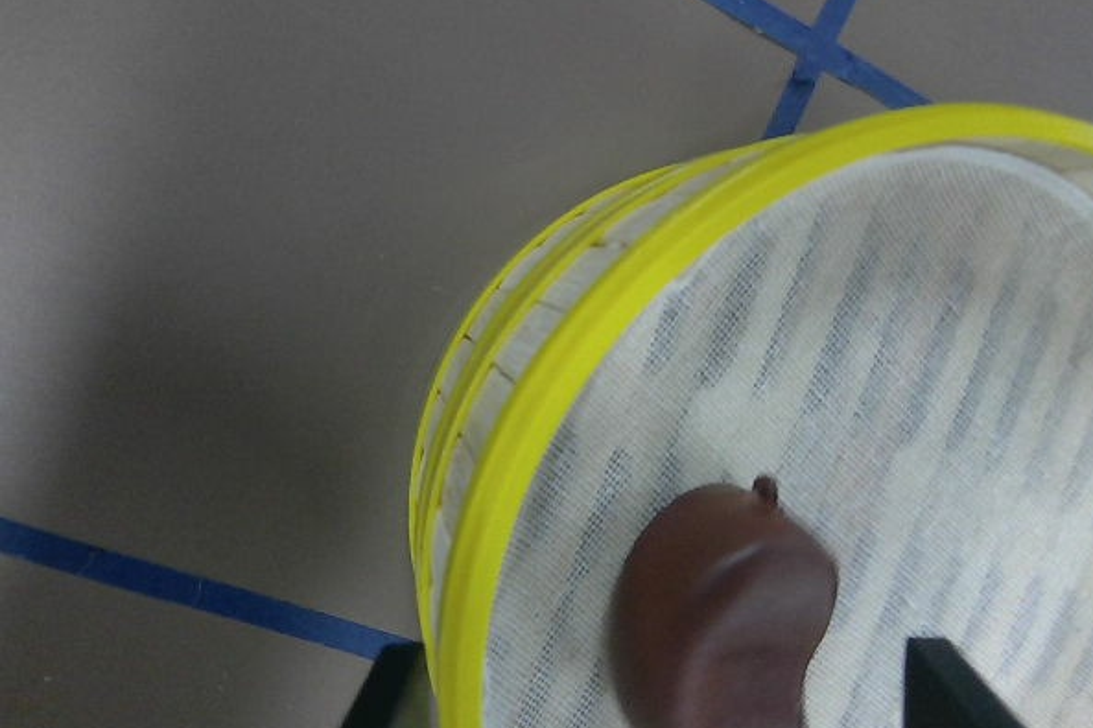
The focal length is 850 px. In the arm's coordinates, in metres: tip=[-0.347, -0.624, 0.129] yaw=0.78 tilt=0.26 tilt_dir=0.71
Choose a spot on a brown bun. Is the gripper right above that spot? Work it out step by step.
Brown bun: at (723, 651)
Going straight down, the gripper lands at: (645, 645)
Error right in the image ≈ 0.015 m
Error up in the image ≈ -0.001 m
Image right, in the arm's axes = (cos(yaw), sin(yaw)) = (cos(0.78), sin(0.78)) = (0.711, 0.703)
Image up, in the arm's axes = (-sin(yaw), cos(yaw)) = (-0.703, 0.711)
Move = error right × image right + error up × image up = 0.015 × (0.711, 0.703) + (-0.001) × (-0.703, 0.711) = (0.011, 0.010) m
Goal = tip + move = (-0.347, -0.624) + (0.011, 0.010) = (-0.336, -0.614) m
Distance to move = √(0.011² + 0.010²) = 0.015 m
Lined up (within 0.02 m)? 0.015 < 0.02, so yes
